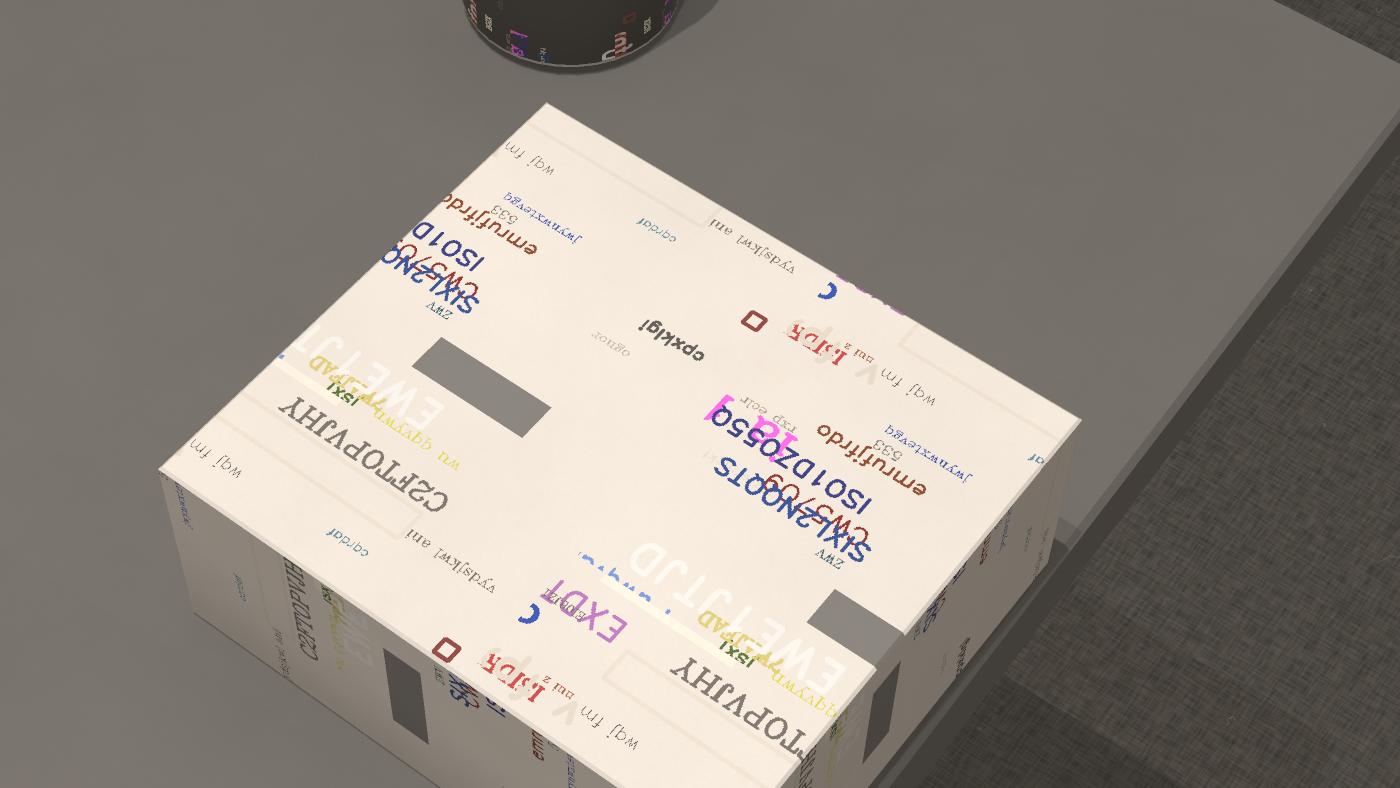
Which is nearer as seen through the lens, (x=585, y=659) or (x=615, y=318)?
(x=585, y=659)

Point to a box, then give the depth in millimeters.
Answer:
(617,494), 634 millimeters

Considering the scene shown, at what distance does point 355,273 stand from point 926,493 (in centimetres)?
19.9

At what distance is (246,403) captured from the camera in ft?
2.123

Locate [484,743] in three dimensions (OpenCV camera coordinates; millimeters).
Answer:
(-50, 81, 623)

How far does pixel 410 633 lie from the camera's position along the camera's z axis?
61.1 cm

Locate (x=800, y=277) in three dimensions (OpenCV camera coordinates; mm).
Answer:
(25, -29, 673)

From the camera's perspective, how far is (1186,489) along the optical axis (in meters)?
1.658

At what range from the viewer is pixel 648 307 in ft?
2.187

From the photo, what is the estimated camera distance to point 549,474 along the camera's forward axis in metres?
0.637

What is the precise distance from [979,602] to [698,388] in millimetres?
87

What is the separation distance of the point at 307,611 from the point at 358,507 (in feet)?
0.095

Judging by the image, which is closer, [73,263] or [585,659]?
[585,659]

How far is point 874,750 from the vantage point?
0.650 metres

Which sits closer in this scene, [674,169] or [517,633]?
[517,633]

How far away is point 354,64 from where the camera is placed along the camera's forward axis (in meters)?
0.800

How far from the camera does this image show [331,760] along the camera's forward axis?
66.6cm

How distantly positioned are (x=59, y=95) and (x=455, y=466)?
226 mm
